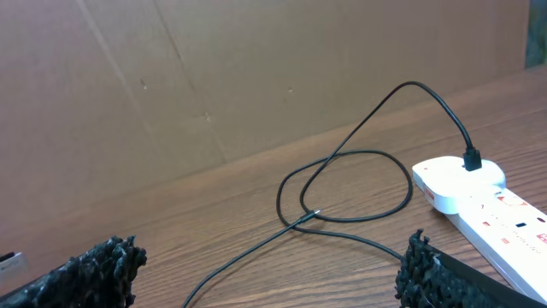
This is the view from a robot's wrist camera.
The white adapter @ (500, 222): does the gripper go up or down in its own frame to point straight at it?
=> down
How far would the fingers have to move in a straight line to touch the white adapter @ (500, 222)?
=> 26.1 centimetres
